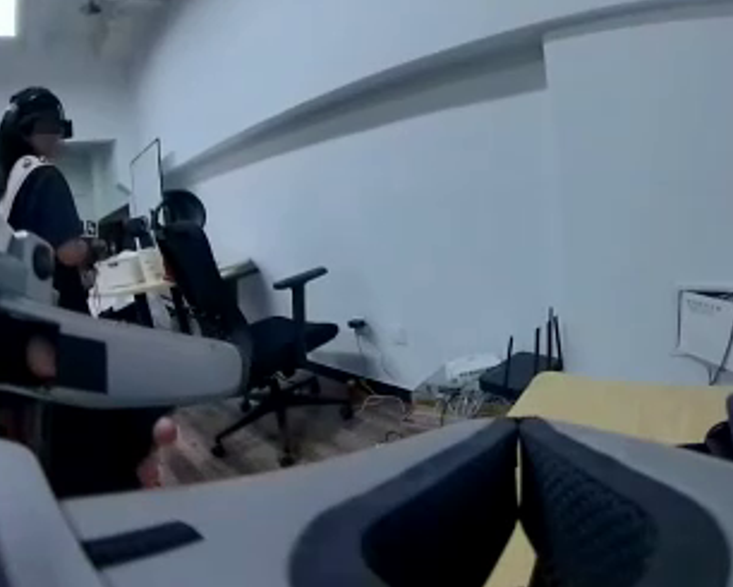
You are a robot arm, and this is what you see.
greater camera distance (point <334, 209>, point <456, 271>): point <334, 209>
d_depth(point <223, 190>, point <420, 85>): 140 cm
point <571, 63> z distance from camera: 75 cm
